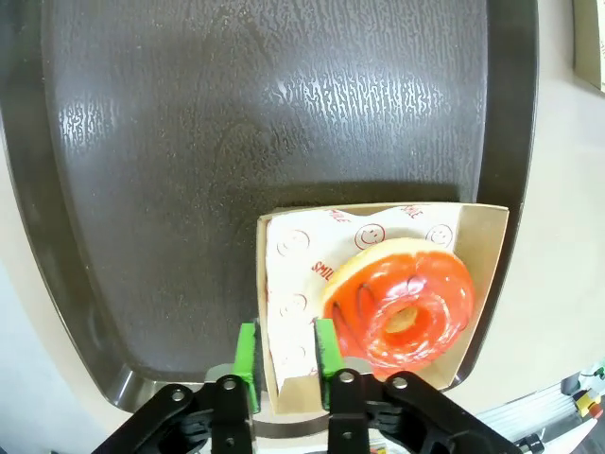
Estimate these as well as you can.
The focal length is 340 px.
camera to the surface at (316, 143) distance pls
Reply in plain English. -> The surface at (316, 143) is at a depth of 0.174 m.
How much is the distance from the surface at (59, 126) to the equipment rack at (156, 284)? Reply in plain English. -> I don't see an equipment rack.
